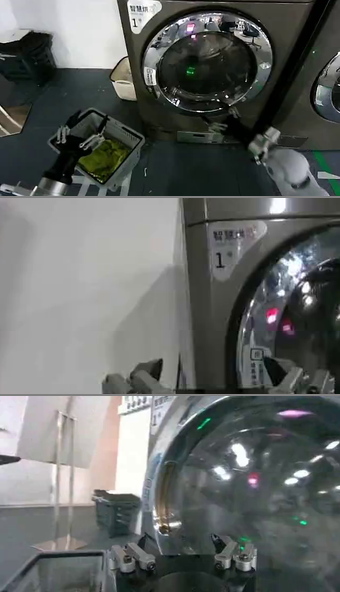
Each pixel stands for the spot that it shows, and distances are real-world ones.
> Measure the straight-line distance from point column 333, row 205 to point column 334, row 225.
1.5 in.
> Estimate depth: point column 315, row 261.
19.3 in.
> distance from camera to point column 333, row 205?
19.8 in.
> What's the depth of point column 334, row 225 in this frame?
19.6 in.
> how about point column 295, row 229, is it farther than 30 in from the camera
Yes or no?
No.
